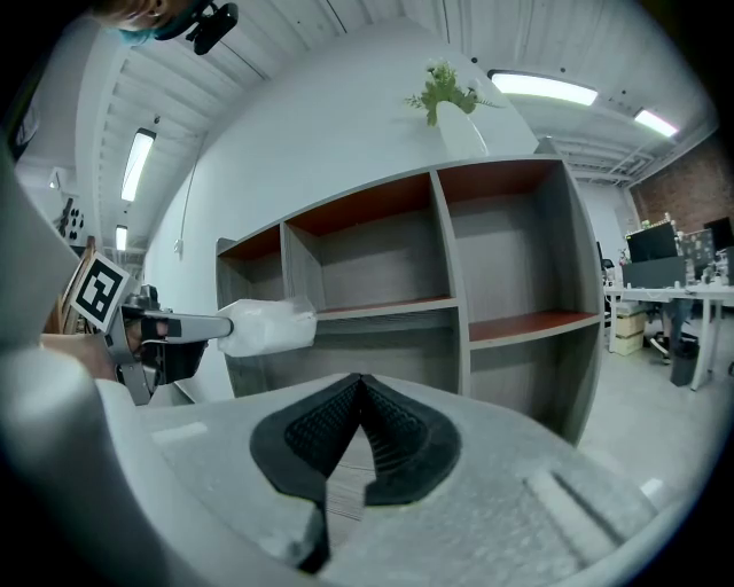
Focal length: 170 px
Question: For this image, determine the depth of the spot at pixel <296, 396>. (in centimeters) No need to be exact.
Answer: roughly 8 cm

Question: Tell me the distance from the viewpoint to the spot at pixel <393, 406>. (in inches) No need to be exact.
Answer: roughly 3 in

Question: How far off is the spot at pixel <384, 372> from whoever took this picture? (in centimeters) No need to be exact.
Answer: roughly 39 cm

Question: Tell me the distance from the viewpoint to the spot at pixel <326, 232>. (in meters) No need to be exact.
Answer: roughly 0.43 m

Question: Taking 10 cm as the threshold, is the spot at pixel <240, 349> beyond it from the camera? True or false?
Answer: true

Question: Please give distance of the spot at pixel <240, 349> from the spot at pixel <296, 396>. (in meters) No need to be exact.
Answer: roughly 0.16 m

